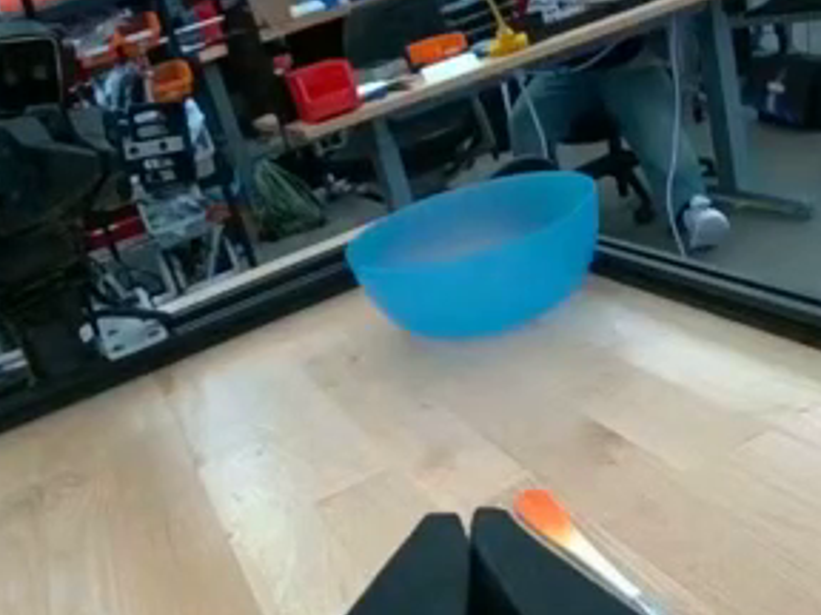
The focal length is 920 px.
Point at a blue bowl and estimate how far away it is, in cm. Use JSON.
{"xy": [494, 274], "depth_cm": 56.0}
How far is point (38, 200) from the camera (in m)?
0.53
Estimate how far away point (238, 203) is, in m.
2.42
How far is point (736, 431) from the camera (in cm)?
41.9
